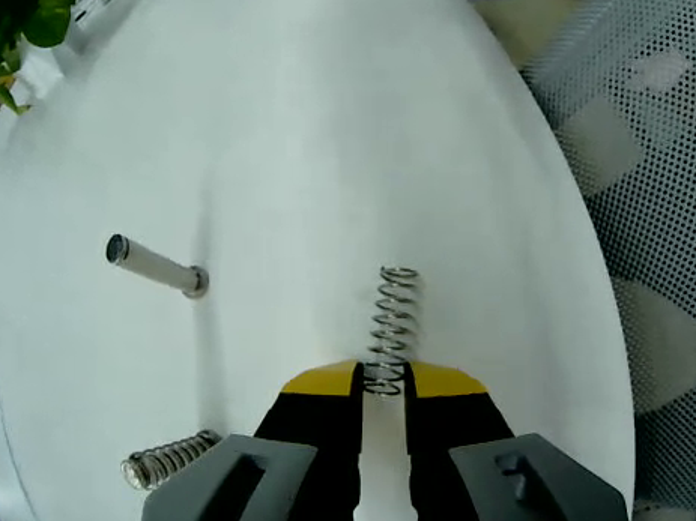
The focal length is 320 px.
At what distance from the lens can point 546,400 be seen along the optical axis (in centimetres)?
11.1

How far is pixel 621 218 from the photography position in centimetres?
12.6

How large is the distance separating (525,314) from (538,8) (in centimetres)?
162.5

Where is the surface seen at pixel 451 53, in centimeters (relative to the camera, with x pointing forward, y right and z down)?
(16.5, 6.5, -13.3)

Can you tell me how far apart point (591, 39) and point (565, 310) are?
0.151 meters

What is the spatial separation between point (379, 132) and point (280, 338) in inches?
4.44

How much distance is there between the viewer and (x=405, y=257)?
0.451ft

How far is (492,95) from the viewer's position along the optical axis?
0.153m

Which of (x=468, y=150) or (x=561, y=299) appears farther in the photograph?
(x=468, y=150)

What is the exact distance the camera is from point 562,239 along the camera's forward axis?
12.7cm

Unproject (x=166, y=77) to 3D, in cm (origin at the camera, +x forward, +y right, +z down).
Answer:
(20.3, -15.8, -14.7)

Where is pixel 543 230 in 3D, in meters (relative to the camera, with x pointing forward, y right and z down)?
(0.130, 0.092, -0.012)

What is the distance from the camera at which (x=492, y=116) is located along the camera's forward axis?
5.87 inches

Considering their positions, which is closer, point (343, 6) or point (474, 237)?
point (474, 237)

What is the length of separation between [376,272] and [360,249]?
0.042 feet

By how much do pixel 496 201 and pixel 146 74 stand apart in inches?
11.97

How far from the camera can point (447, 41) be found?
6.66 inches

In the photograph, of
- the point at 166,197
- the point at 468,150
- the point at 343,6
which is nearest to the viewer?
the point at 468,150

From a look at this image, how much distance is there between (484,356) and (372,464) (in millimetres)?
67

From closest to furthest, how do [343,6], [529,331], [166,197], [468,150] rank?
1. [529,331]
2. [468,150]
3. [166,197]
4. [343,6]

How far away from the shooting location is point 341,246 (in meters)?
0.143

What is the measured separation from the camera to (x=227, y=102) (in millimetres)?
179

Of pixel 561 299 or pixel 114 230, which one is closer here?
pixel 561 299
